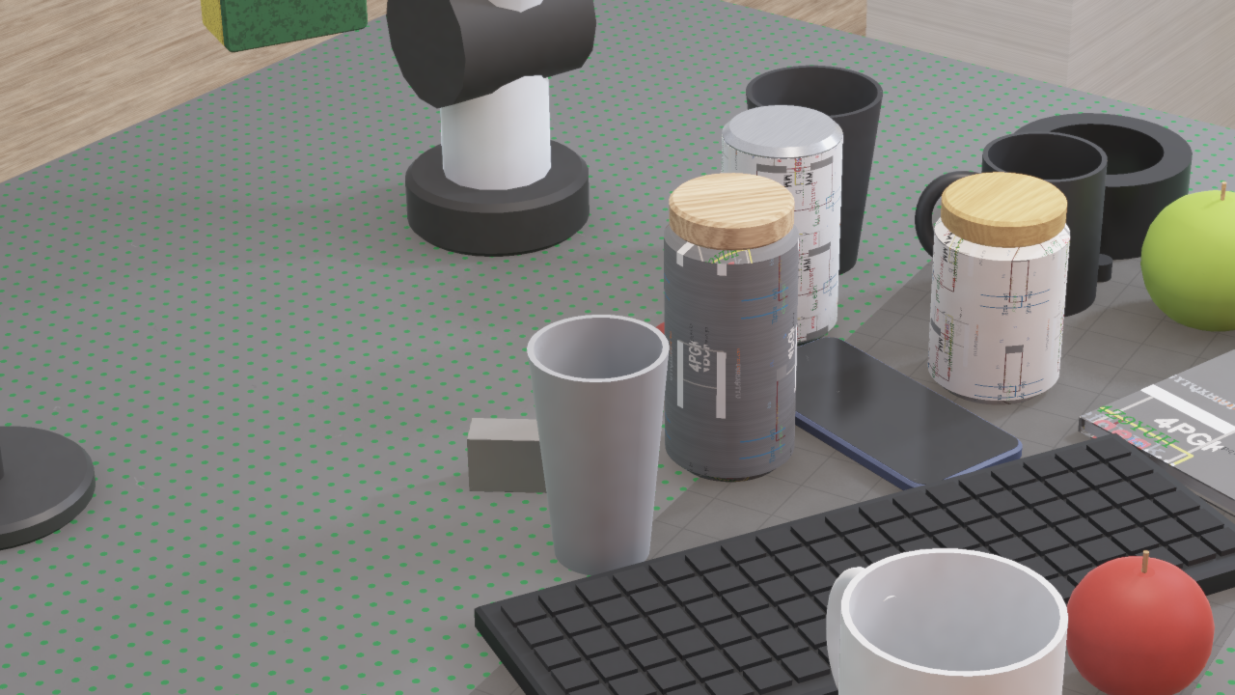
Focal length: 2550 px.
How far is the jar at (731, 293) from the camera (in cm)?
129.2
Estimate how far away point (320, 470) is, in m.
1.31
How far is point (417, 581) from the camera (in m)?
1.22
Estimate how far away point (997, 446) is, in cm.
130.9
